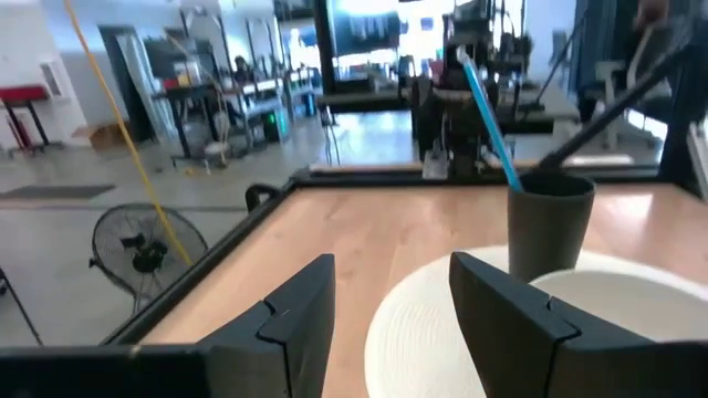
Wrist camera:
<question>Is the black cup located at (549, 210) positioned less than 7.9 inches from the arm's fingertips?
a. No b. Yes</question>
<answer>a.</answer>
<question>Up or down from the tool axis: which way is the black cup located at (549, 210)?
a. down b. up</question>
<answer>a.</answer>
